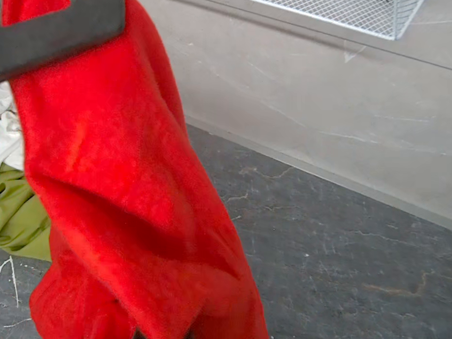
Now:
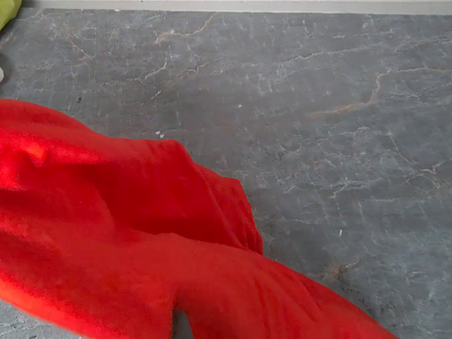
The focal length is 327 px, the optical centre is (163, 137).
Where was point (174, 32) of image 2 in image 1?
[256, 170]
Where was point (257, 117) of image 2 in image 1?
[320, 270]
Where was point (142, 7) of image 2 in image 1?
[230, 138]
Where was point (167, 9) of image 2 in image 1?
[252, 148]
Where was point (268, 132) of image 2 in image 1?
[329, 287]
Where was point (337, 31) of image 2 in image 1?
[391, 221]
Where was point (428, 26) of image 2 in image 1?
out of view
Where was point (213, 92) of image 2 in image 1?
[284, 233]
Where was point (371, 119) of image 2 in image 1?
[417, 309]
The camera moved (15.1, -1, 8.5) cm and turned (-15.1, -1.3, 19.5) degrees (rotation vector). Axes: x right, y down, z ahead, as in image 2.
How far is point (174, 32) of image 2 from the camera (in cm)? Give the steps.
In image 1: (256, 170)
Lens distortion: small, but non-square pixels can throw off triangulation
Estimated depth: about 49.8 cm
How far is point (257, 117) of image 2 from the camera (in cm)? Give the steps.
In image 1: (320, 270)
Lens distortion: small, but non-square pixels can throw off triangulation
Estimated depth: about 40.8 cm
